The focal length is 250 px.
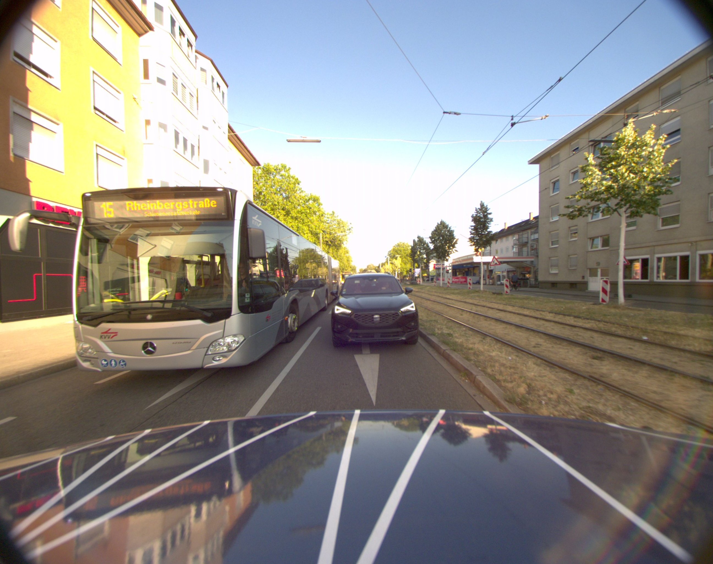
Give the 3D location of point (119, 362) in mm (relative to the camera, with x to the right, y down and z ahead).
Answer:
(-3181, 1024, 3338)

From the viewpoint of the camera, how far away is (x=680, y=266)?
1914cm

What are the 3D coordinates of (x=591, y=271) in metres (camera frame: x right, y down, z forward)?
(20.89, -1.18, 22.39)

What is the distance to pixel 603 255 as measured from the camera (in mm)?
20945

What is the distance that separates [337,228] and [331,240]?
18.0 ft

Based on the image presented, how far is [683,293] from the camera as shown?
51.9 ft

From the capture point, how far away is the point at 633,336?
613 cm

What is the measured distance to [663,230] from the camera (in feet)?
55.0

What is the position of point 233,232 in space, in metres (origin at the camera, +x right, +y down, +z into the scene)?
(-1.76, -0.74, 3.54)

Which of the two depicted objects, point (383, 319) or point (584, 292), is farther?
point (584, 292)

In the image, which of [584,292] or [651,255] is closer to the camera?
[651,255]

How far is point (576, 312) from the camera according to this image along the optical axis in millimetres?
9581

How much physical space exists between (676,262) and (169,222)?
31492mm

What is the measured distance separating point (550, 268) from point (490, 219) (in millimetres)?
12428

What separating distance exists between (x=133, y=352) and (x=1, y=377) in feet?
11.3

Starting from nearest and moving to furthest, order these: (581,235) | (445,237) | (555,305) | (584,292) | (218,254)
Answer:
(218,254) → (555,305) → (584,292) → (581,235) → (445,237)

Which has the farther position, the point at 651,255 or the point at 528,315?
the point at 651,255

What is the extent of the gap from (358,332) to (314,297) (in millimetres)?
4659

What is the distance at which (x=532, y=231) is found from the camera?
5137 centimetres

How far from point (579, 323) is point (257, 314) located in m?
9.28

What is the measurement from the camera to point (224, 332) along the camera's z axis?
11.1 feet

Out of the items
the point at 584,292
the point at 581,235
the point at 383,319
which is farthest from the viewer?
the point at 581,235

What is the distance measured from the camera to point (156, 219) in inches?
139
